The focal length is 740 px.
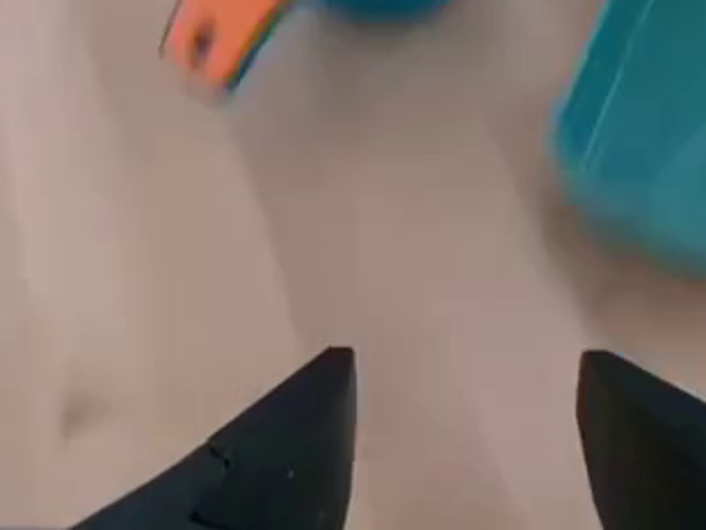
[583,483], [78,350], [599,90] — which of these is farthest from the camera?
[78,350]

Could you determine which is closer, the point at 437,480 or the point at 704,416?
the point at 704,416

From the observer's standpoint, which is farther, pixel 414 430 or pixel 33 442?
pixel 33 442

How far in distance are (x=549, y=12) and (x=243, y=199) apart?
14.2cm

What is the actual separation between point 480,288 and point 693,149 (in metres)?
0.09

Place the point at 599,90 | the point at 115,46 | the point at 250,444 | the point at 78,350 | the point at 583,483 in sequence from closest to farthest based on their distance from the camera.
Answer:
the point at 250,444, the point at 583,483, the point at 599,90, the point at 78,350, the point at 115,46

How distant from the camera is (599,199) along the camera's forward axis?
0.25 meters

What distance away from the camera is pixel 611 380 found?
91mm

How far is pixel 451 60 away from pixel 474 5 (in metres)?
0.03

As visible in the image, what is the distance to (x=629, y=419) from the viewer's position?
0.259 feet

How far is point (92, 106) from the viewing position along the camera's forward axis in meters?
0.32

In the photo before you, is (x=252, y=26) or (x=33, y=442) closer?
(x=252, y=26)

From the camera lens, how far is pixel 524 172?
0.888 feet

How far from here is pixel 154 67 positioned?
1.040 feet

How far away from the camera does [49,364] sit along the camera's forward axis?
0.29 meters

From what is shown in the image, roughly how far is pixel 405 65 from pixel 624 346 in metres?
0.14

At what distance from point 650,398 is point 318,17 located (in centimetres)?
26.0

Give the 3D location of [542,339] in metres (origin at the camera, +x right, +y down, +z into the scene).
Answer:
(0.066, 0.025, 0.252)

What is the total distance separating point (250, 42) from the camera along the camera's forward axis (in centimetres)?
25.3

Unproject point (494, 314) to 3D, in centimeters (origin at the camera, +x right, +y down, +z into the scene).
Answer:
(5.0, 1.7, 25.8)

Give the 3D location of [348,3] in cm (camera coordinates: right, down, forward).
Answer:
(-0.1, -10.4, 29.1)

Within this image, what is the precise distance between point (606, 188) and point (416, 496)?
12.5cm

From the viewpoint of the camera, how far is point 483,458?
24.4cm
